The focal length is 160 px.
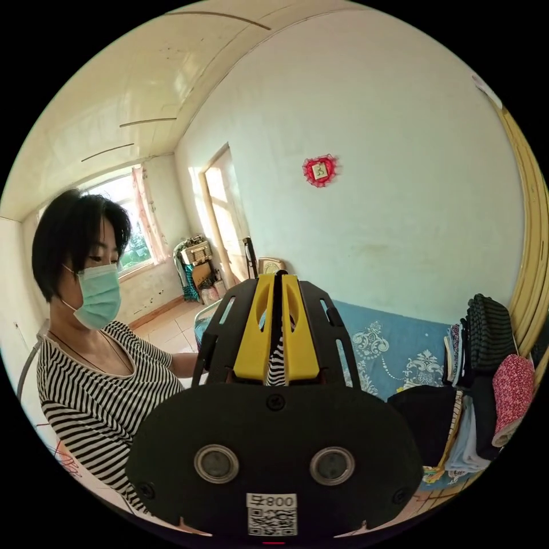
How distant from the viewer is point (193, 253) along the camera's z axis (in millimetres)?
2826

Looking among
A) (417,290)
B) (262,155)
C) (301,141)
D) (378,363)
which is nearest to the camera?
(378,363)

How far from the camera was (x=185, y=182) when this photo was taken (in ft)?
9.722

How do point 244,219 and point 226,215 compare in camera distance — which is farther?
point 226,215

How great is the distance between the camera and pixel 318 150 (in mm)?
969

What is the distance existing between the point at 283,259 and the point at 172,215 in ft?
10.589

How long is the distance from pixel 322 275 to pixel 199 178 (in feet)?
9.152

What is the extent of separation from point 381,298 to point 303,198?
3.445 ft

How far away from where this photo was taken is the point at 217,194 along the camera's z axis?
2.386 m

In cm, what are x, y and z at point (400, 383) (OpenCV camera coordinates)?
(68.2, 55.5, 58.5)

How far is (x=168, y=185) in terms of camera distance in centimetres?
307.6

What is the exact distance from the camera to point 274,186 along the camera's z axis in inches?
56.16

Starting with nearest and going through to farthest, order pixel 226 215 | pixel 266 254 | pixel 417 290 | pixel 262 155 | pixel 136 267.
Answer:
pixel 417 290
pixel 262 155
pixel 266 254
pixel 226 215
pixel 136 267

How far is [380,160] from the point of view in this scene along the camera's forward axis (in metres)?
0.722

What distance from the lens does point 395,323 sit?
38.60 inches

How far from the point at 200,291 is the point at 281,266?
215.1cm

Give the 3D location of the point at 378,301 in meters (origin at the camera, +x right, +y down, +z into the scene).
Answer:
(0.871, 0.182, 1.150)

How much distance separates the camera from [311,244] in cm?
142.1

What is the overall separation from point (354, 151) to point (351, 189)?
0.277 m

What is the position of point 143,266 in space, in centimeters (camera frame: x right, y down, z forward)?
(-298.4, -30.5, 297.0)

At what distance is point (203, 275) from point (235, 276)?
0.789m

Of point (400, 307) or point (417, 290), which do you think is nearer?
point (417, 290)
